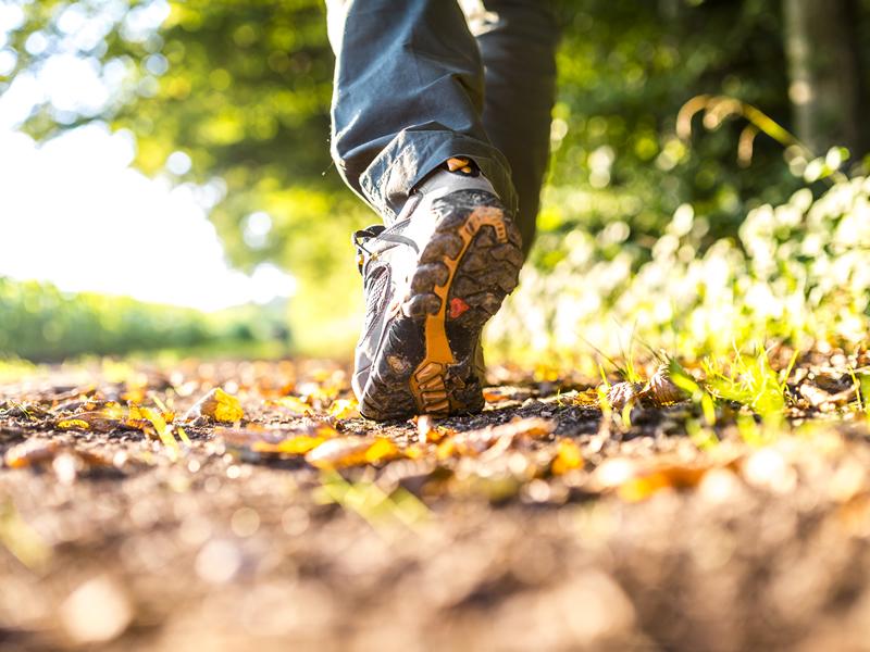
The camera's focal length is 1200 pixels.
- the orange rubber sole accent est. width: 2.8 cm
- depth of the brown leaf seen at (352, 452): 80.6 cm
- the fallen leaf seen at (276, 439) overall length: 8.6 cm
